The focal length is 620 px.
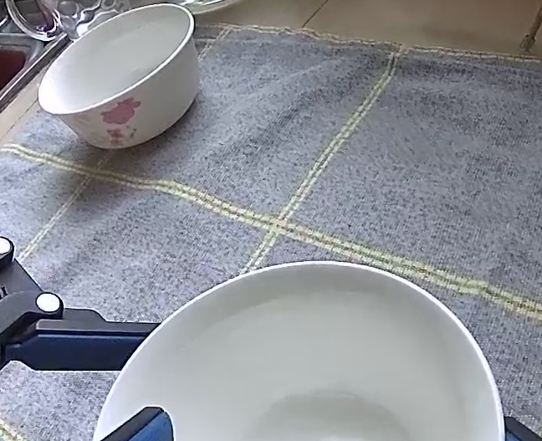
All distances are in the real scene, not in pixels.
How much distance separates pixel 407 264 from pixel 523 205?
59 millimetres

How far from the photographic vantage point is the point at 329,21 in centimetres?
41.6

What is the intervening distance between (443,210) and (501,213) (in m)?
0.03

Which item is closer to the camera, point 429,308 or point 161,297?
point 429,308

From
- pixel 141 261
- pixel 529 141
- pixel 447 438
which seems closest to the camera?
pixel 447 438

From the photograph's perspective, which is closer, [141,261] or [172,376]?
[172,376]

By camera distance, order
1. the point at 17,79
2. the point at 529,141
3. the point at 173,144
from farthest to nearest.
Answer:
the point at 17,79 > the point at 173,144 > the point at 529,141

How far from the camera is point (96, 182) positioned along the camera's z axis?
375 mm

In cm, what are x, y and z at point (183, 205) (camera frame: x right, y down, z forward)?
(-4.6, -0.8, 32.5)

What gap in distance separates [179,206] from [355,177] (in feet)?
0.30

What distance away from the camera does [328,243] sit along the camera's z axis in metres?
0.28

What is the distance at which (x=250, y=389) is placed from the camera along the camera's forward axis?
0.17m

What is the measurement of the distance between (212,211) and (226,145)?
0.144 ft

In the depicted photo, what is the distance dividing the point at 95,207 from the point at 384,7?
23.2 centimetres

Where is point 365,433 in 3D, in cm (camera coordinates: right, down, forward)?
(2.4, 5.5, 15.3)

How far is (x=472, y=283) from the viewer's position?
24.6cm

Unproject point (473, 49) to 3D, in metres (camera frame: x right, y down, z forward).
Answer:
(0.118, -0.103, 0.347)

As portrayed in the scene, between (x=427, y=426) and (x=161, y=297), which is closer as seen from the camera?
(x=427, y=426)

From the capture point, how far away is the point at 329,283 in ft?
0.53

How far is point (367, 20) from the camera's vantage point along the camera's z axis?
15.81 inches

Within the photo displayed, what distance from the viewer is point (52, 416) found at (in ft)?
0.89

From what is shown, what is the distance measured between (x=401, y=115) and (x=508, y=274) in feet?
0.39

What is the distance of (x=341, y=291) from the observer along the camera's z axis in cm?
15.9
